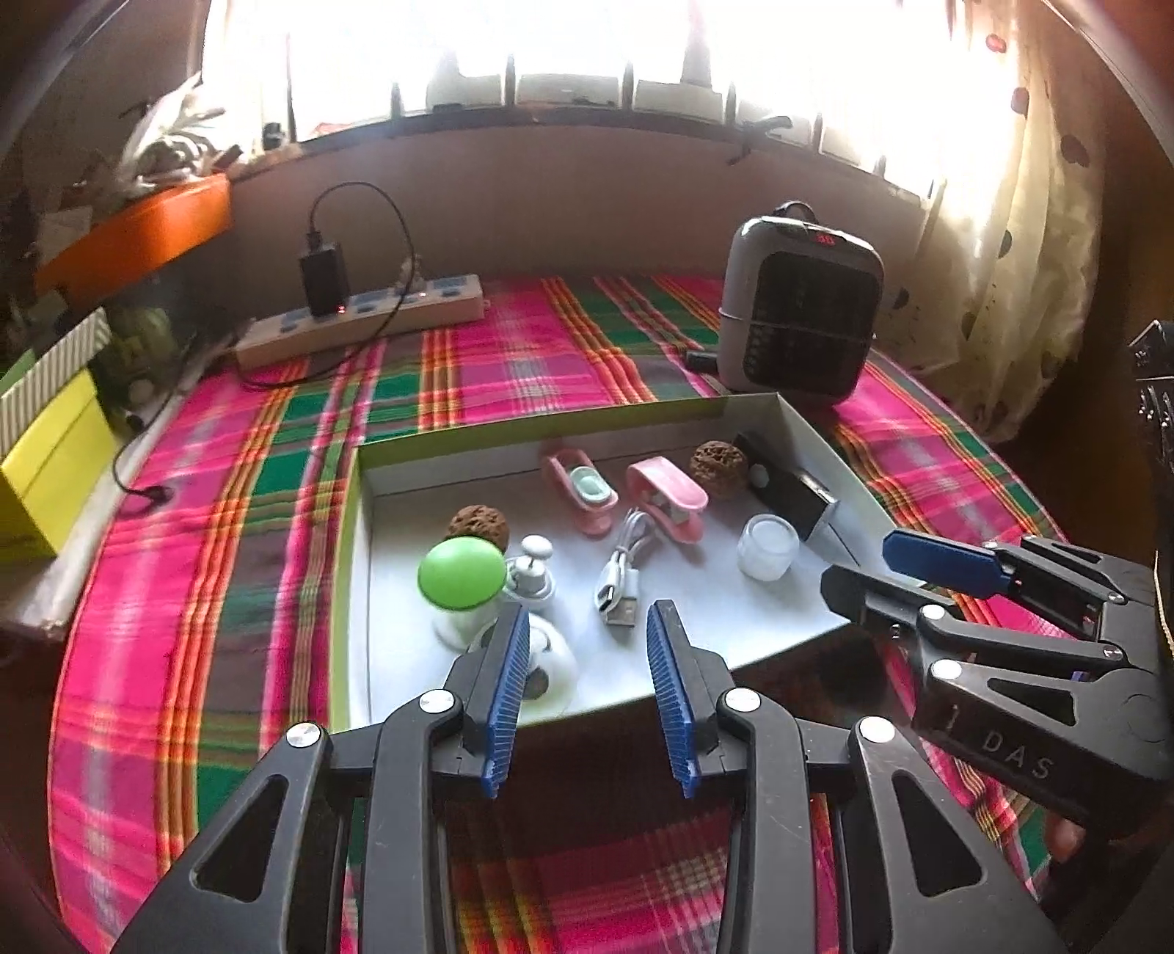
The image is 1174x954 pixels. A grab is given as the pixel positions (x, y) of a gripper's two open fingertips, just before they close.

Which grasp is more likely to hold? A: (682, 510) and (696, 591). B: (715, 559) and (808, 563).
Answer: B

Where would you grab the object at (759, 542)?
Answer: [[718, 533], [807, 580]]

